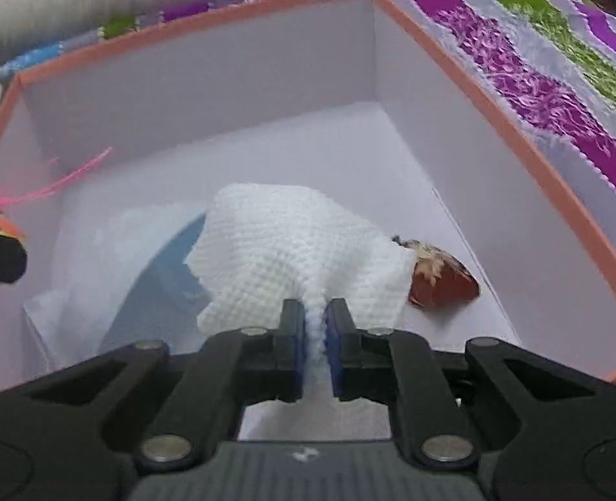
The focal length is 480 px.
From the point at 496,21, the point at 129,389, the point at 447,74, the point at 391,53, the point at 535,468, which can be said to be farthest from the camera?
the point at 496,21

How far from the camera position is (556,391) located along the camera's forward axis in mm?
72

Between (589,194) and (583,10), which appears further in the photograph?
(583,10)

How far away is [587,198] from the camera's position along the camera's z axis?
31.0 cm

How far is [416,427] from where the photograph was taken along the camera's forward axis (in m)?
0.06

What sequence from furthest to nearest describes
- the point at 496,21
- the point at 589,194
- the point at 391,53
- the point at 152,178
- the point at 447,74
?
the point at 496,21, the point at 152,178, the point at 391,53, the point at 589,194, the point at 447,74

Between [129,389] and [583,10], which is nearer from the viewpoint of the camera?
[129,389]

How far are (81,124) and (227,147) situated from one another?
13.2 cm

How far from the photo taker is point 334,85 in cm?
40.8

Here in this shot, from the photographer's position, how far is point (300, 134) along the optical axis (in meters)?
0.41

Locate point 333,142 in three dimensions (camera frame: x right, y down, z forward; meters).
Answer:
(0.022, -0.091, 0.397)

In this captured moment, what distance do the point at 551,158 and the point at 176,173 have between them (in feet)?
1.03

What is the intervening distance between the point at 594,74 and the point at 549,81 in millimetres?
75

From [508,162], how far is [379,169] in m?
0.15

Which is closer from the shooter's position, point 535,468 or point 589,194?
point 535,468

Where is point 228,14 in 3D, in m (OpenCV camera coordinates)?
(-0.063, -0.182, 0.338)

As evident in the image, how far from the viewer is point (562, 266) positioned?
7.87 inches

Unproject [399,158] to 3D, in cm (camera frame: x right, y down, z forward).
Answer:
(7.3, -7.3, 37.5)

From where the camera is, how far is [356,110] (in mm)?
419

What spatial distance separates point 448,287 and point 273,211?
0.465 feet

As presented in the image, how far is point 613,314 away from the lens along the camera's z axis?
166mm

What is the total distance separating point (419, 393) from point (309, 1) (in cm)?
35.0

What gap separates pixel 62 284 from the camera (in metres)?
0.33
